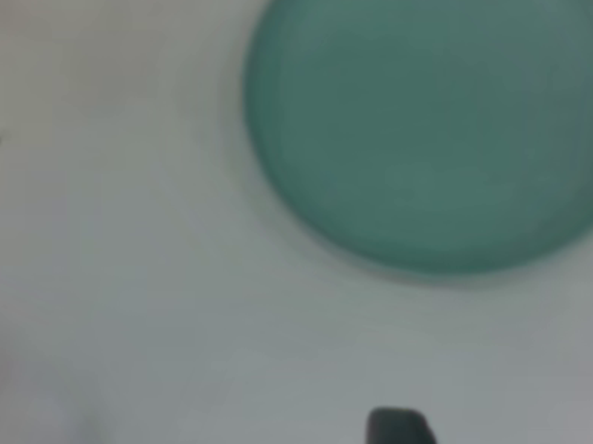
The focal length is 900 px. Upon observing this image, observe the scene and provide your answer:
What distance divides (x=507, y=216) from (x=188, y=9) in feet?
0.684

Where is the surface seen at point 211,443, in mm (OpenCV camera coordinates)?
(-41, 107, 431)

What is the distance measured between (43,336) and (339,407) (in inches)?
6.09

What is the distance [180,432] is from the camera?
43.4 centimetres

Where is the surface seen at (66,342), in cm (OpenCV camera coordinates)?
(-11.7, 6.1, 45.3)

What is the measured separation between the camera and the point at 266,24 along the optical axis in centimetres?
48.4

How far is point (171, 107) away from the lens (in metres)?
0.489

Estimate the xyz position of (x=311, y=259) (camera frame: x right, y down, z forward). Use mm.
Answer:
(8, 19, 456)

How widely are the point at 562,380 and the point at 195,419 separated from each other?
173 millimetres

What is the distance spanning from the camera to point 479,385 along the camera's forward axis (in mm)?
429

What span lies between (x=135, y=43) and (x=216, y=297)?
0.155 metres

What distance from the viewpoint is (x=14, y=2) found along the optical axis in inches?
20.48

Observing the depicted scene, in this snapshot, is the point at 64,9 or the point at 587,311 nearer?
the point at 587,311

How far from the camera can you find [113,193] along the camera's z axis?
0.476 metres

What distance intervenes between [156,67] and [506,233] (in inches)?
8.13

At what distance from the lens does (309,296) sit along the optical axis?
44.9cm

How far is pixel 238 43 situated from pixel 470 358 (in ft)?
0.685

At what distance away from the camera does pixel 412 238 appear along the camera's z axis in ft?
1.474

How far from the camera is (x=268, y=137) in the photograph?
46.8cm

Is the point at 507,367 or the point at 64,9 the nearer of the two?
the point at 507,367
